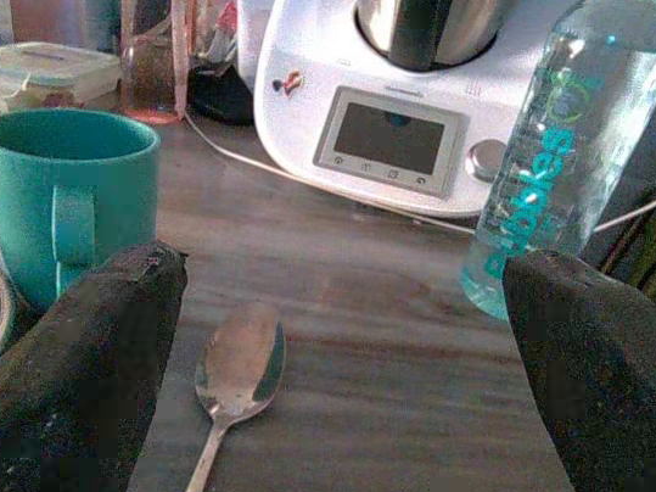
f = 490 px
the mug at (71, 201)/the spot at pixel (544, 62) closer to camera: The mug at (71, 201).
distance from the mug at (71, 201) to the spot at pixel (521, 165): 24.4cm.
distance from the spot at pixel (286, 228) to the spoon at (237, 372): 17.9cm.
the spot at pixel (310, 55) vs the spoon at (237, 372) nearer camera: The spoon at (237, 372).
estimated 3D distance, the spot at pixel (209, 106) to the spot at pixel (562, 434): 59.6cm.
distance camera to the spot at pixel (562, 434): 8.1cm.
